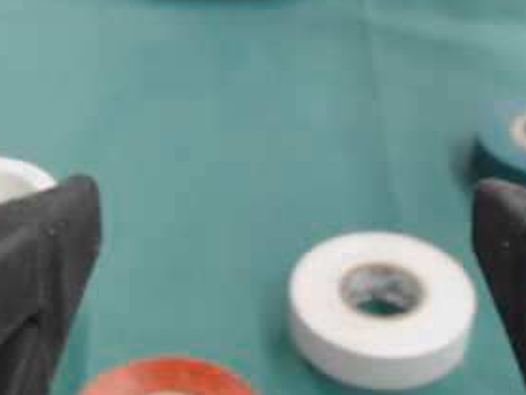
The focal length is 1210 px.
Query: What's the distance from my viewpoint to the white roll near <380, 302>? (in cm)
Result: 52.2 centimeters
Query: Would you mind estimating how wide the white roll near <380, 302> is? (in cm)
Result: 7.4 centimeters
